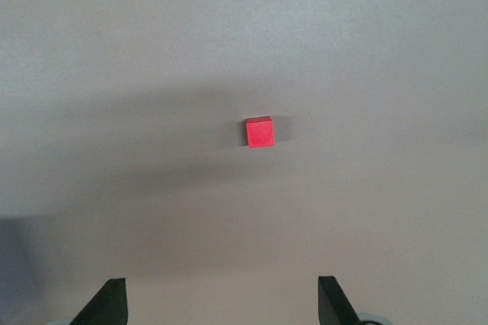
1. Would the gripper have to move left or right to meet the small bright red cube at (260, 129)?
Easy: right.
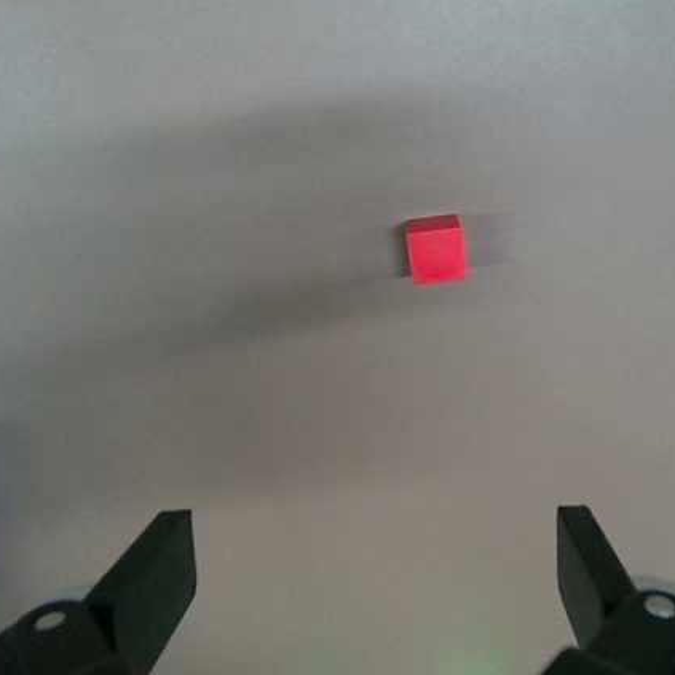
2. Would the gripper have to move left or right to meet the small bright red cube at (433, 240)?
Easy: right.
